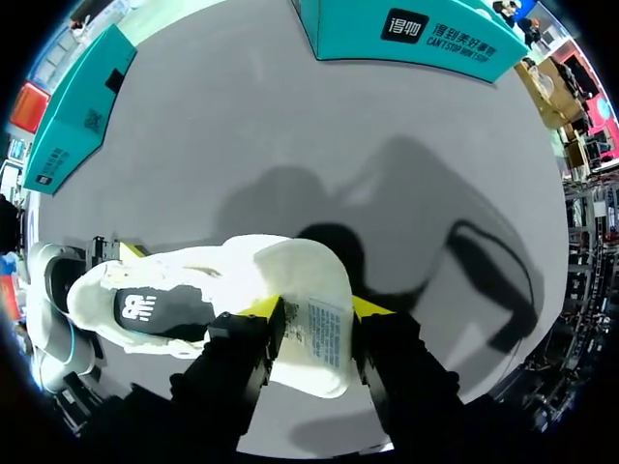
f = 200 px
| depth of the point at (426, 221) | 0.198 m |
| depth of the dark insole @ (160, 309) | 0.159 m |
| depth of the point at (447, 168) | 0.202 m |
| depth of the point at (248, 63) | 0.209 m |
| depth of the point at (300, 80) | 0.207 m |
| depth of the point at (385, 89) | 0.208 m |
